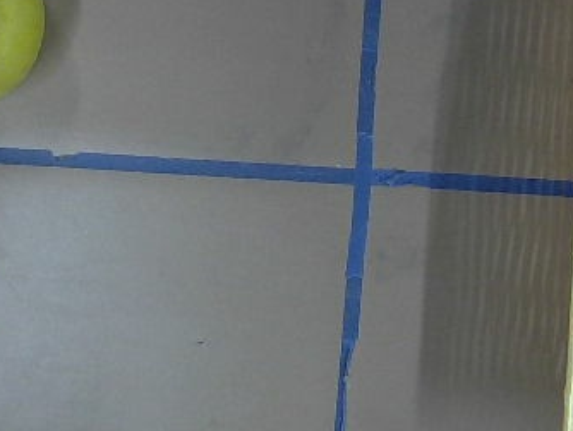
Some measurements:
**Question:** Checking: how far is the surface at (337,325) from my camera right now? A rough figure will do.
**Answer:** 19 in

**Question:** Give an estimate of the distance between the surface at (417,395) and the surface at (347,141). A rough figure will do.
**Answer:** 6 in

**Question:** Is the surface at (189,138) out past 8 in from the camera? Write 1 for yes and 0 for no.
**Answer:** 1

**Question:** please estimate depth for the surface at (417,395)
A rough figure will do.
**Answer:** 20 in

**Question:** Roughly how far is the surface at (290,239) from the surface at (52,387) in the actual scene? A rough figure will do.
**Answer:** 7 in

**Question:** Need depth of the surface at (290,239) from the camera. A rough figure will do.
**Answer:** 19 in

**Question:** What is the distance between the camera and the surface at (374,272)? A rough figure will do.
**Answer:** 19 in

